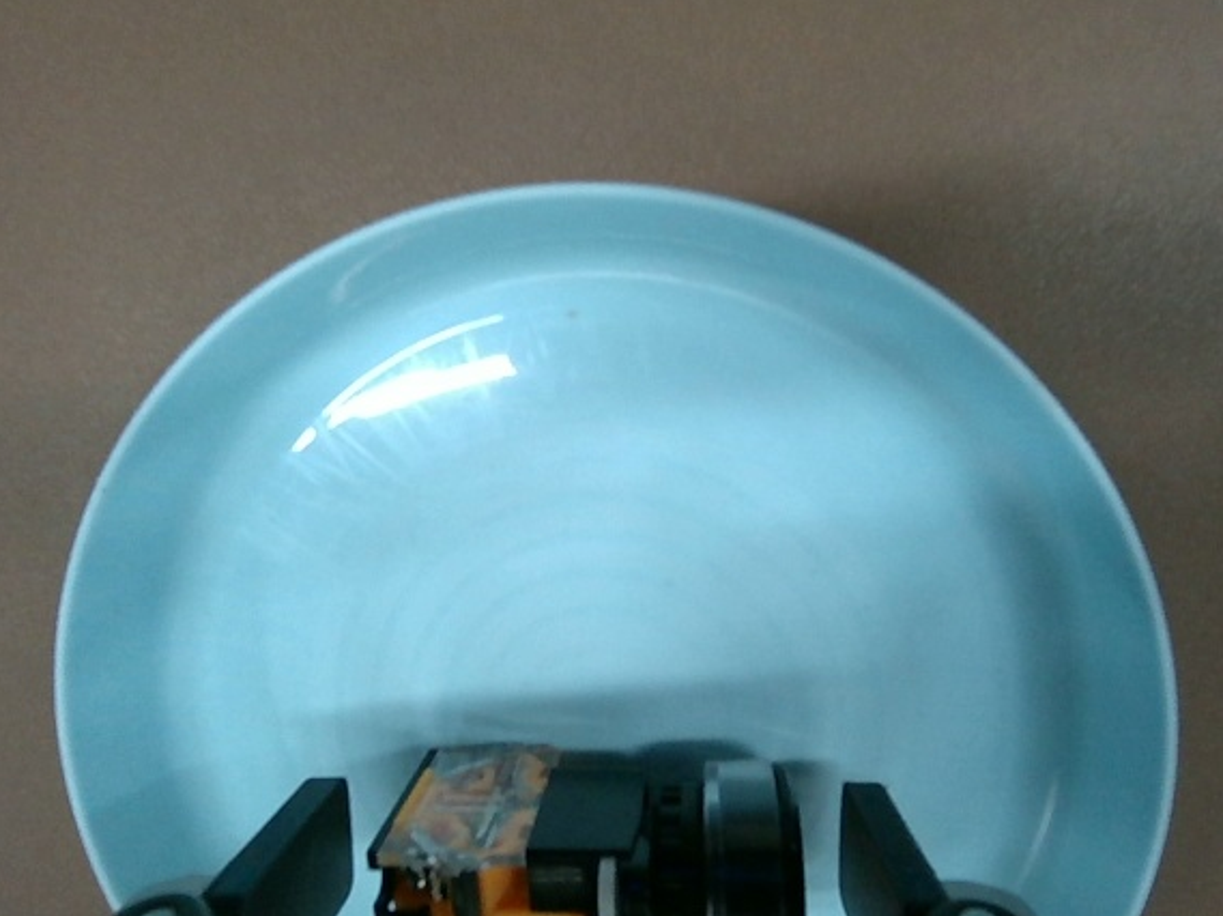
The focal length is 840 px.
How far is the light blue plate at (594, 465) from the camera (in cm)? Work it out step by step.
Actual span ≈ 17.3 cm
Edges: (100, 484), (1175, 708)
Apparent span = √((1175 − 100)² + (708 − 484)²) = 1098 px
Depth = focal length × actual span / apparent span = 840 × 17.3 / 1098 = 13.2 cm
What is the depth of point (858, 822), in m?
0.14
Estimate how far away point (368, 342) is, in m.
0.14
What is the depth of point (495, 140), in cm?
13.9
